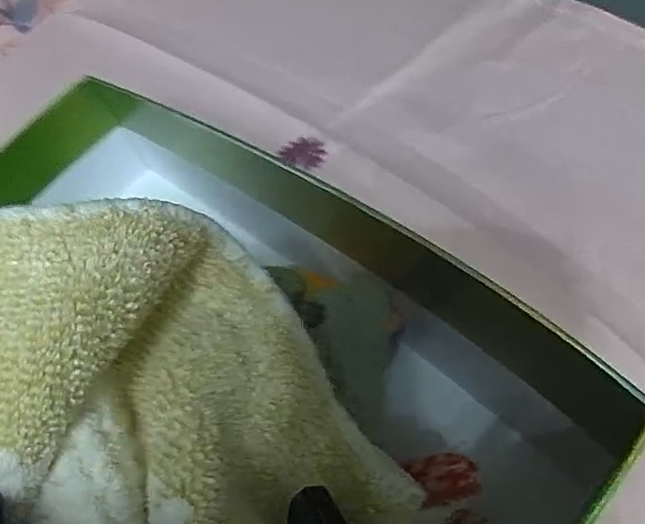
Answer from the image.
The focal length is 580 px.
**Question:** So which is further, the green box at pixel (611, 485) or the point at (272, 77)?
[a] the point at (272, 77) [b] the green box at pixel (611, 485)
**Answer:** [a] the point at (272, 77)

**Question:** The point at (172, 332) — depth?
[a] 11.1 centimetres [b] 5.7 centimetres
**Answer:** [a] 11.1 centimetres

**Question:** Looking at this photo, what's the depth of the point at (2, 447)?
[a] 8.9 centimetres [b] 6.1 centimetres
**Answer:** [a] 8.9 centimetres

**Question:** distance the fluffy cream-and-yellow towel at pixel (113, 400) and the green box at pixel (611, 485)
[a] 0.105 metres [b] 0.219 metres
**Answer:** [a] 0.105 metres

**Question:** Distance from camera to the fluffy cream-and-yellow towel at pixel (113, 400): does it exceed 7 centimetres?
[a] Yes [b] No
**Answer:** [a] Yes

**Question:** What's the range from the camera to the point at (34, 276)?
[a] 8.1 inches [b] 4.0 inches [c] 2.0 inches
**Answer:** [b] 4.0 inches

